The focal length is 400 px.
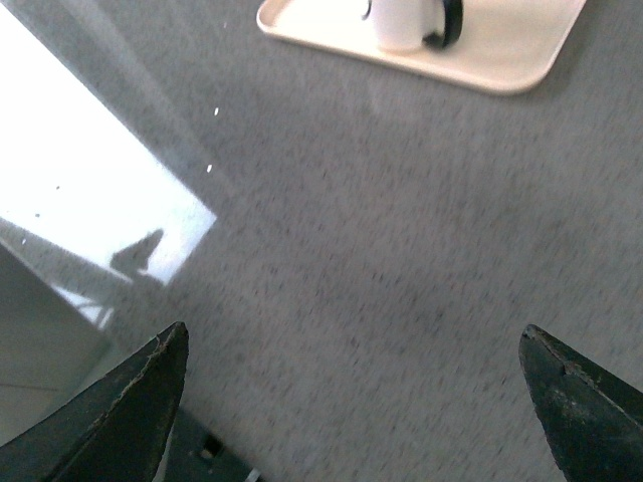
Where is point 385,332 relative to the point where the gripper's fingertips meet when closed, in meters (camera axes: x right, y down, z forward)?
(0.035, 0.037, 0.171)

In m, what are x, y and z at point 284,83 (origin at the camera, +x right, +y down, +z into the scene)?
(-0.037, -0.162, 0.399)

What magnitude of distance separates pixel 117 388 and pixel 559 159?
32.8 cm

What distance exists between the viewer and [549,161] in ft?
0.990

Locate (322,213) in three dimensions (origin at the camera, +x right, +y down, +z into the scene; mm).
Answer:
(0, -26, 323)

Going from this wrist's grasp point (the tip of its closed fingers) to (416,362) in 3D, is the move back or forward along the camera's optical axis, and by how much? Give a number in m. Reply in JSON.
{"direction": "forward", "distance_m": 0.159}

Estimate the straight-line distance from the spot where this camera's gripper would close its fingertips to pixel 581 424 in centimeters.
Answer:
5.1

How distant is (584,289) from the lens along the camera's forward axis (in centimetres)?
25.7

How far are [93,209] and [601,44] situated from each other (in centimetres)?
47.7

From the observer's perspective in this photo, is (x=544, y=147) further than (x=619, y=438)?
Yes

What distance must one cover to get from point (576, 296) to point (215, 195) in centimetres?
28.7

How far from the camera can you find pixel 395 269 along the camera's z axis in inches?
11.41

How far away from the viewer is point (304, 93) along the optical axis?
0.387 metres

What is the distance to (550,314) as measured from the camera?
255 millimetres

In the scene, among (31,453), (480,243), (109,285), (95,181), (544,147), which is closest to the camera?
(31,453)

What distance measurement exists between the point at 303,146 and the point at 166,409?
0.301 meters

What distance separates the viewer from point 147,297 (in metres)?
0.322

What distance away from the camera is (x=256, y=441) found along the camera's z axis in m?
0.258

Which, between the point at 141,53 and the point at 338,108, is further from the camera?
the point at 141,53

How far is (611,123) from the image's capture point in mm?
305

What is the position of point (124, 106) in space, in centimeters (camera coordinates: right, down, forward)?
(-21.7, -15.2, 43.5)

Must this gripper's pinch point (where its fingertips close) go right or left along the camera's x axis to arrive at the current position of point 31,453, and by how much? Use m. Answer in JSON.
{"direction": "left", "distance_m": 0.051}

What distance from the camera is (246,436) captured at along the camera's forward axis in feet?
0.855

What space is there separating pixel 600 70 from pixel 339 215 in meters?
0.247

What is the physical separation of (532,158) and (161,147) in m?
0.336

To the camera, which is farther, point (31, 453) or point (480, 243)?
point (480, 243)

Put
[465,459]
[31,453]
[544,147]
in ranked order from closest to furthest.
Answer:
[31,453], [465,459], [544,147]
